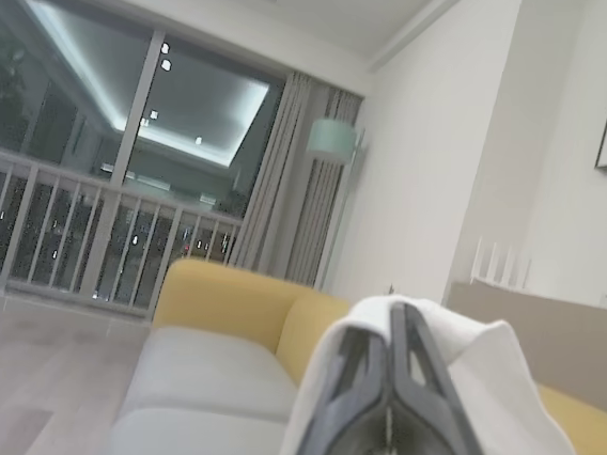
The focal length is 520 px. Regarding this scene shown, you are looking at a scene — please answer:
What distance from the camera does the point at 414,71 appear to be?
286.7cm

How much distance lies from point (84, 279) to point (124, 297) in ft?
0.966

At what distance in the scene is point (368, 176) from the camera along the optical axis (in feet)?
10.370

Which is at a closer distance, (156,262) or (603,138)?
(603,138)

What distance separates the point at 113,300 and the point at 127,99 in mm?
1351

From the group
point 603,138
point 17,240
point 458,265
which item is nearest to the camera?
point 603,138

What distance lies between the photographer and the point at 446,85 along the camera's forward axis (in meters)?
2.349

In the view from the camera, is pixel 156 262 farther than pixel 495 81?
Yes

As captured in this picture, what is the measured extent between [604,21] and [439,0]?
108.7cm

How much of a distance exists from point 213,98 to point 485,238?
101.30 inches

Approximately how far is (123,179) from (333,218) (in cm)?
142.8

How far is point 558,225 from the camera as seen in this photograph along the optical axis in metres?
1.633

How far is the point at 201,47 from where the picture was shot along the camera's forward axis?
3.820 metres

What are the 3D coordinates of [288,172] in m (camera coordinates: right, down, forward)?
(-0.091, -0.373, 3.674)

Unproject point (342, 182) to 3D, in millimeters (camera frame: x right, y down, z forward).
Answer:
(285, -317, 3709)

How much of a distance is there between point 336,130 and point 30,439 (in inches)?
93.10

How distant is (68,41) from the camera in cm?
371.7

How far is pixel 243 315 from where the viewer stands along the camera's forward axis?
2.176 meters

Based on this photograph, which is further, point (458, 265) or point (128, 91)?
point (128, 91)

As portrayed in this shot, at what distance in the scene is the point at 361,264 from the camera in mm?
2805

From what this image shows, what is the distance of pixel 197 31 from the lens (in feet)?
11.684

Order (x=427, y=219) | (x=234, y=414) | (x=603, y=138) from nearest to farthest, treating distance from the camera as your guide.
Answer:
(x=234, y=414) → (x=603, y=138) → (x=427, y=219)

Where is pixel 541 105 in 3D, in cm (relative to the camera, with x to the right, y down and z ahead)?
(86.7, -45.2, 183.9)
